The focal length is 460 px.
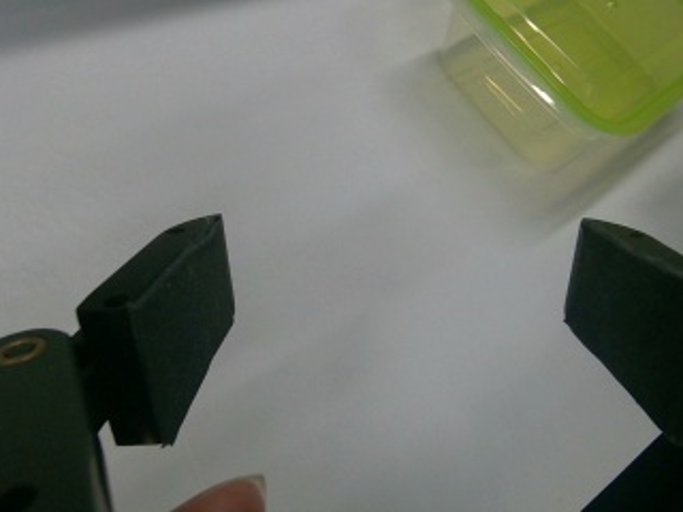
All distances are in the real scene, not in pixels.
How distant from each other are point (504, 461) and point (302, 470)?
0.249 ft

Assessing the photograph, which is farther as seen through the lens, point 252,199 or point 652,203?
point 652,203

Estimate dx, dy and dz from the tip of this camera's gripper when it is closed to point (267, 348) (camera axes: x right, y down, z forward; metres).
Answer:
(-0.038, 0.038, 0.063)

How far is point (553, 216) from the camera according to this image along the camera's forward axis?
0.713ft

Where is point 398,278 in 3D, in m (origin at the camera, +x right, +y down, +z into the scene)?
(0.024, 0.009, 0.190)

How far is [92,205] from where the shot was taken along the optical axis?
6.99 inches

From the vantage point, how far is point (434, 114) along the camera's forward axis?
0.226 meters

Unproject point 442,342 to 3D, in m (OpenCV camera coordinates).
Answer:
(0.041, 0.035, 0.183)

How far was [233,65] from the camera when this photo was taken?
214 millimetres

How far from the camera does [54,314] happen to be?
161mm

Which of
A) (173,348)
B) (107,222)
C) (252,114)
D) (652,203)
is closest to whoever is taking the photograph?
(173,348)

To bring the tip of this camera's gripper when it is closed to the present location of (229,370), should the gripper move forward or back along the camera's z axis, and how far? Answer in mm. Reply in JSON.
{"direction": "forward", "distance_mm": 57}

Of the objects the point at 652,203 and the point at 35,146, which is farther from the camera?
the point at 652,203

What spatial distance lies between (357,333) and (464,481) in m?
0.066

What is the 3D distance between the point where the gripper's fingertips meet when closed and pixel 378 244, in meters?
0.087

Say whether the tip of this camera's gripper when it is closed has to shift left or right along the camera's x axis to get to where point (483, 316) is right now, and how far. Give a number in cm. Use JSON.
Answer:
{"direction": "right", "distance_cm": 4.8}

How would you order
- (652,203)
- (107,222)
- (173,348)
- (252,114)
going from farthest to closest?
(652,203) → (252,114) → (107,222) → (173,348)

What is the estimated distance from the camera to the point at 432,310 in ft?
0.615

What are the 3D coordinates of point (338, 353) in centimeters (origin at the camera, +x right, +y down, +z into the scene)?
(-0.1, 3.6, 17.4)

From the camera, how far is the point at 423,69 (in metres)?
0.236

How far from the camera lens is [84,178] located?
0.593 ft

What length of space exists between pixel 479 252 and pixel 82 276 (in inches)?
6.13

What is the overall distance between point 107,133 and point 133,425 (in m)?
0.148

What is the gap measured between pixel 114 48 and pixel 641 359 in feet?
0.736

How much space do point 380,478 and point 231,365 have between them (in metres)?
0.065

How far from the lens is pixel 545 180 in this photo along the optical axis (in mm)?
225
